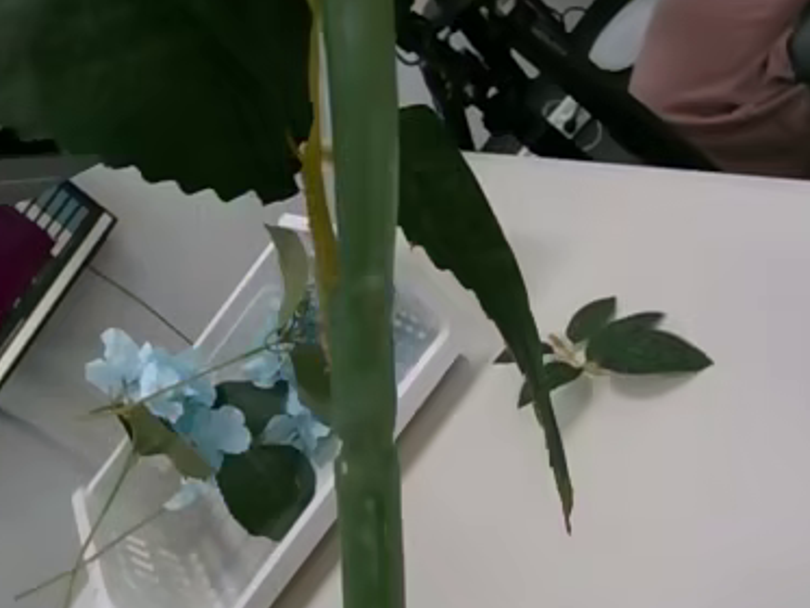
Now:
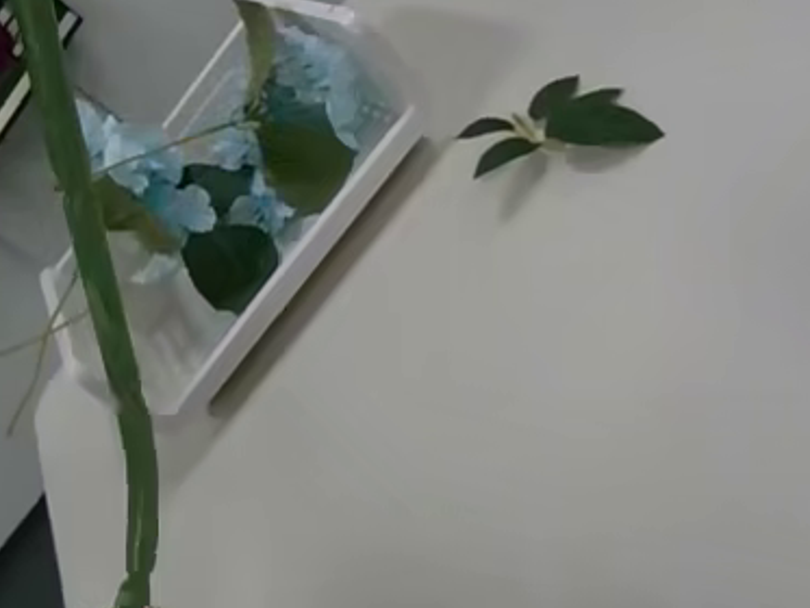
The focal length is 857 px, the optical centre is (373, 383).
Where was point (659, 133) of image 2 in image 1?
[706, 361]
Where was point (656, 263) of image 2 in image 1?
[722, 506]
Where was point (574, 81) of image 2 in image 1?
[611, 303]
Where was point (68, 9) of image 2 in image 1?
[104, 211]
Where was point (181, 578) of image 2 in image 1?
out of view
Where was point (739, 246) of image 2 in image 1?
out of view
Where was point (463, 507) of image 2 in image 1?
out of view
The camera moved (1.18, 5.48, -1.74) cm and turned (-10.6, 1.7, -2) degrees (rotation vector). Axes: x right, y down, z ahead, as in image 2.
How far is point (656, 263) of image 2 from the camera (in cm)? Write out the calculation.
Match in image 1: (722, 506)
Lens distortion: small
Corrected for the turn = (722, 506) rotated by (10.6, -1.7, 2) degrees = (688, 358)
Parallax in y = 358 − 263 = 95 px
Pixels from centre = 358 − 383 = -25 px
Depth = (focal length × move down − pixels from centre × move ahead) ÷ parallax = (857 × 5.48 − (-25) × (-1.74)) ÷ 95 = (4696.36 − 43.5) ÷ 95 = 4652.86 ÷ 95 = 49.0 cm
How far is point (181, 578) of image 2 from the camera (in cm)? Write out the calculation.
Match in image 1: out of view, so can't triangulate
Depth by eye ≈ 66.2 cm
